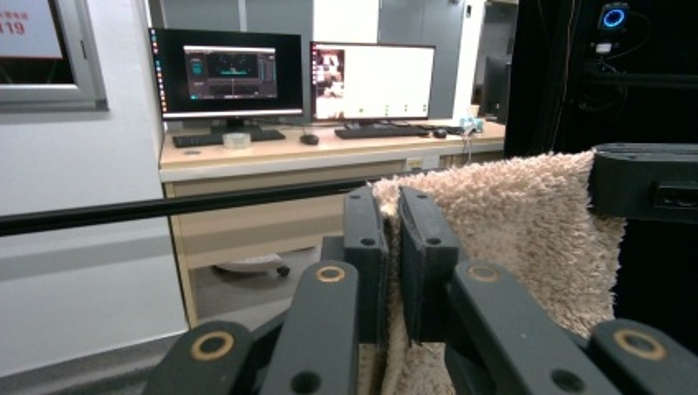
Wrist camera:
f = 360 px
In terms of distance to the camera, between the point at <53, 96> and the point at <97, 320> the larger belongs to the point at <97, 320>.
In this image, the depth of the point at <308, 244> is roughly 146.1 centimetres.
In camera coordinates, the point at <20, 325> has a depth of 109.7 centimetres.
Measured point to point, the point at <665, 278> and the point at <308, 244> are 124.8 centimetres apart.
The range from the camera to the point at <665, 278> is 116.8 centimetres.
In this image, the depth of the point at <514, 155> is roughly 139.4 centimetres.
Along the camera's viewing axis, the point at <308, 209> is 141.4 centimetres out.
